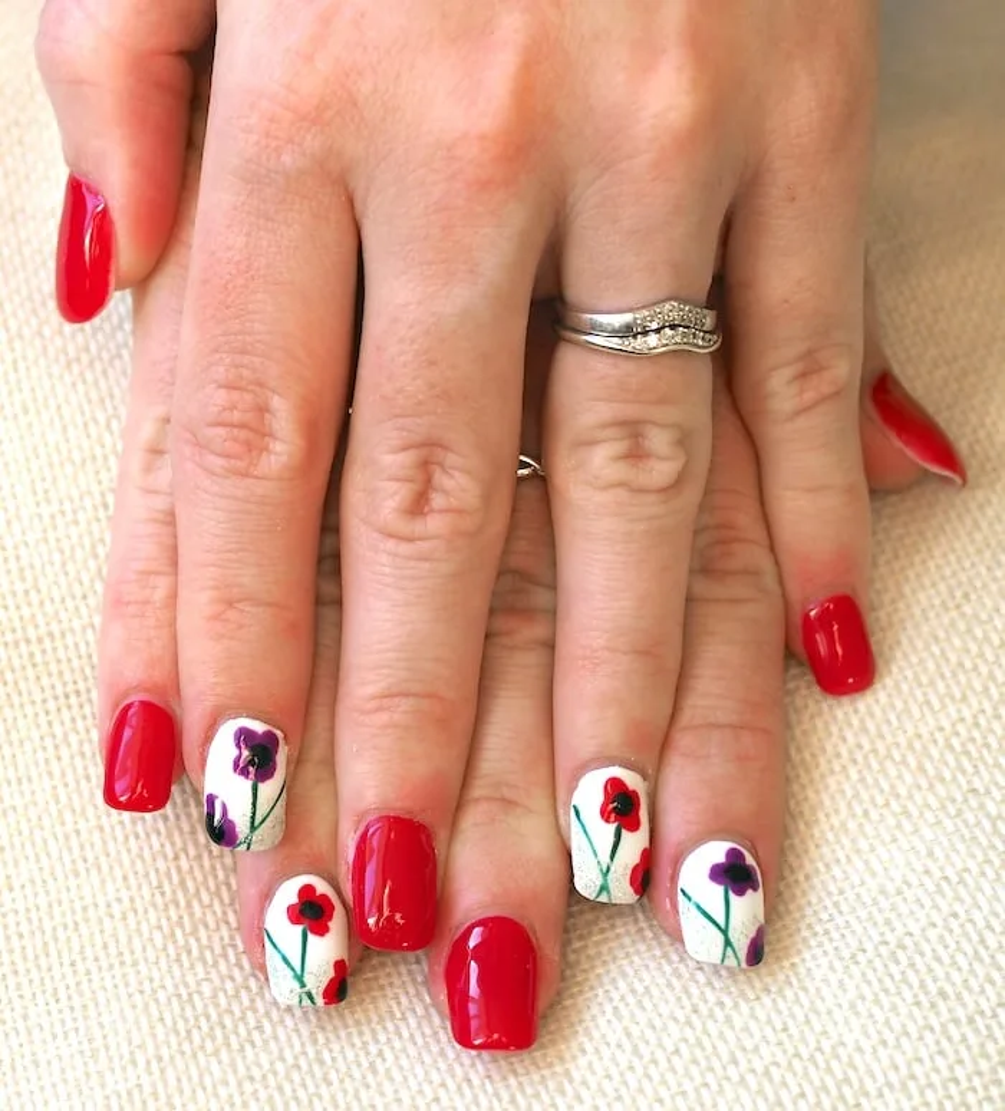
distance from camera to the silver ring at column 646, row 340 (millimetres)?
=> 252 mm
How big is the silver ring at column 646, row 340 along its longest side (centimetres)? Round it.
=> 2 cm
